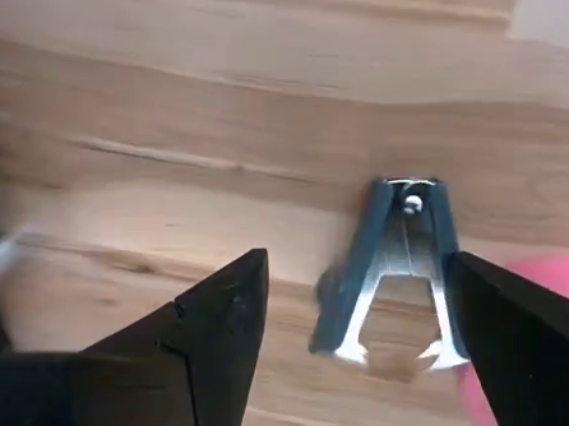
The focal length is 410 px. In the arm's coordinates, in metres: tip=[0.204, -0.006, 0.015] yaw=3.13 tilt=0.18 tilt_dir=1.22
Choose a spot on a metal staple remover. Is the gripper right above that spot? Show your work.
Metal staple remover: at (394, 267)
Where the gripper would land: (357, 235)
Error right in the picture ≈ 0.012 m
Error up in the picture ≈ -0.011 m
Picture right, in the arm's axes = (cos(yaw), sin(yaw)) = (cos(3.13), sin(3.13)) = (-1.000, 0.012)
Picture up, in the arm's axes = (-sin(yaw), cos(yaw)) = (-0.012, -1.000)
Move = error right × picture right + error up × picture up = 0.012 × (-1.000, 0.012) + (-0.011) × (-0.012, -1.000) = (-0.012, 0.011) m
Goal = tip + move = (0.204, -0.006) + (-0.012, 0.011) = (0.192, 0.005) m
Distance to move = √((-0.012)² + 0.011²) = 0.016 m
Lined up (within 0.02 m)? 0.016 < 0.02, so yes
